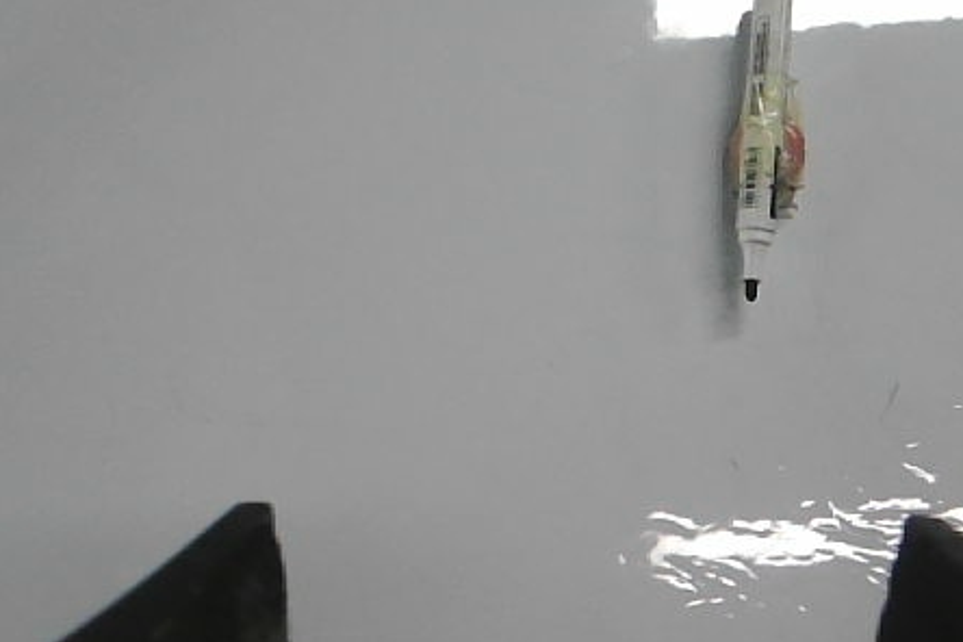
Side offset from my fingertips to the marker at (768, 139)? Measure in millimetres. right by 72 millimetres
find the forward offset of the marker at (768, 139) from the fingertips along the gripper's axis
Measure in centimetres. 29.4 centimetres
